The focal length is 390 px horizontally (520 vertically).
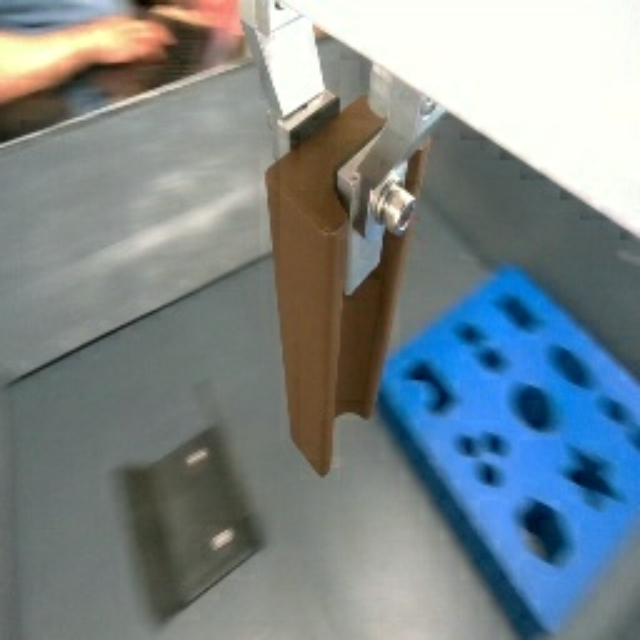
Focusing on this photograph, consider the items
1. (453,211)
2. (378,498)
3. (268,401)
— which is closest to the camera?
(378,498)

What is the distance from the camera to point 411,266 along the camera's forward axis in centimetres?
57.6

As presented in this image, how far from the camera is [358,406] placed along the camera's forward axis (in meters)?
0.243

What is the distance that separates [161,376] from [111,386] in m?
0.062

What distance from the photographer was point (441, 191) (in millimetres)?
611

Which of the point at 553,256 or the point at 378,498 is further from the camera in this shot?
the point at 553,256

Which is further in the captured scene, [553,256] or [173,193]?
[173,193]

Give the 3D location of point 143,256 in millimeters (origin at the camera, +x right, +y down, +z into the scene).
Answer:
(-231, -65, 532)

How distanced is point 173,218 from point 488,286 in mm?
424

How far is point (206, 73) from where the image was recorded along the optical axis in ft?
1.818

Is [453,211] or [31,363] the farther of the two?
[453,211]

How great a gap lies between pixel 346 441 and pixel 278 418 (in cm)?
8.1

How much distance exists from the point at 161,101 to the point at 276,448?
38.6 cm

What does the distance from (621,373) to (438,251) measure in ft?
0.832

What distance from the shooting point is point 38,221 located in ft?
1.614

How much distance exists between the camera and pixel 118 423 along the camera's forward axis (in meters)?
0.459

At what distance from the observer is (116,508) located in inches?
16.15

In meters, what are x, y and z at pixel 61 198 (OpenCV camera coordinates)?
(-0.325, -0.118, 0.499)

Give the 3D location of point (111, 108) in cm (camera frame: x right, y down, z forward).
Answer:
(-27.1, -21.3, 52.0)

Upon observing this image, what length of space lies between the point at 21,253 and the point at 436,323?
51.8 centimetres

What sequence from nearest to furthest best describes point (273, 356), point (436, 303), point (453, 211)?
point (273, 356) → point (436, 303) → point (453, 211)

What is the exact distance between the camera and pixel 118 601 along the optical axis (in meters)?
0.368

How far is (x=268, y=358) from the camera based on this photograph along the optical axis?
1.641ft
